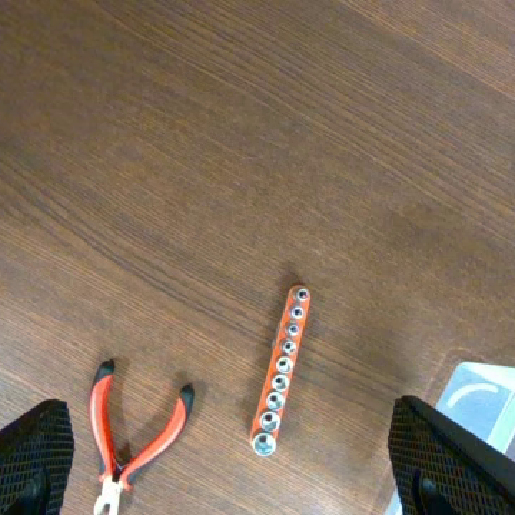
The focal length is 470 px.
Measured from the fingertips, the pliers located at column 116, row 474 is 10.6 inches away.
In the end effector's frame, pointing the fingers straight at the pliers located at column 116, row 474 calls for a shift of 3.2 inches left and 8.1 inches down.
